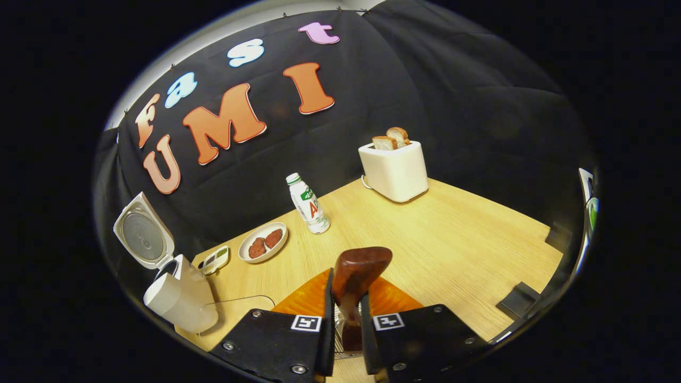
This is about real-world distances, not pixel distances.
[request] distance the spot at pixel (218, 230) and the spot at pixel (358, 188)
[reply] Approximately 76.0 centimetres.
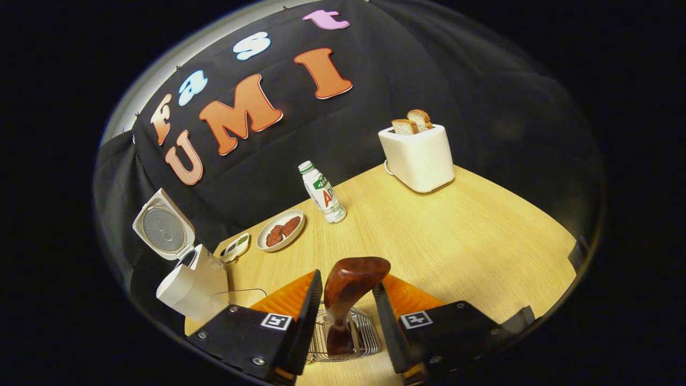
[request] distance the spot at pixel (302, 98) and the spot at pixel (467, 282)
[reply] Approximately 80.8 centimetres.
